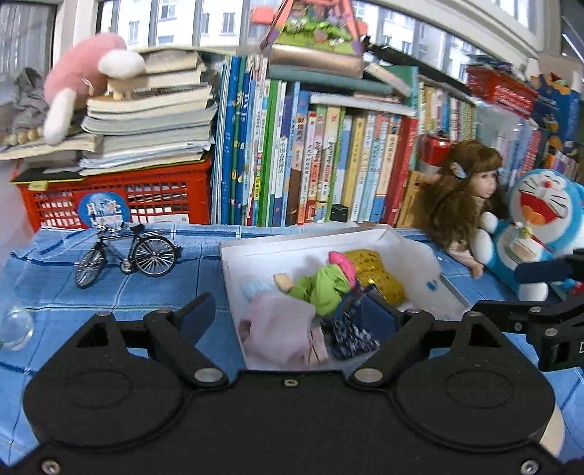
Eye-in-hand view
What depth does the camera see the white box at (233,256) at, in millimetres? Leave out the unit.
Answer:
391
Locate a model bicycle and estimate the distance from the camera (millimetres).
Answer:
(127,256), 352 millimetres
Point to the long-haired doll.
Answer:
(464,197)
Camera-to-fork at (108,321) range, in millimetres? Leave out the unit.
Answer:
no fork in this image
